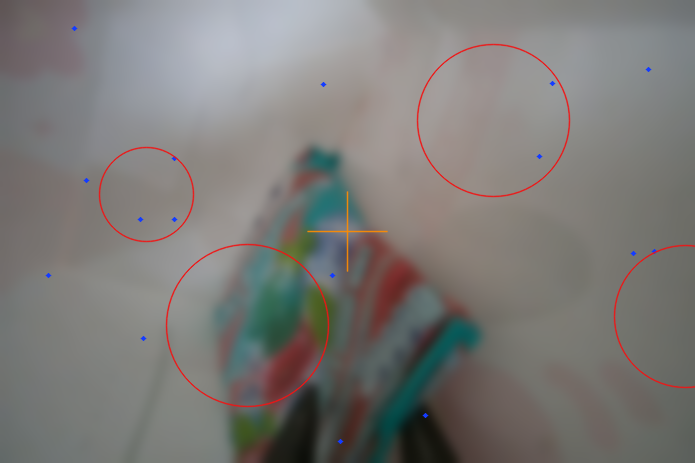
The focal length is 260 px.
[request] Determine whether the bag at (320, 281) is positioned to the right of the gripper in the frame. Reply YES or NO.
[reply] NO
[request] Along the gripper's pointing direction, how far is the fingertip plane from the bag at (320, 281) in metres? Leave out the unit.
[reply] 0.046
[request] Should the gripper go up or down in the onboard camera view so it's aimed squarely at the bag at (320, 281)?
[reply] up
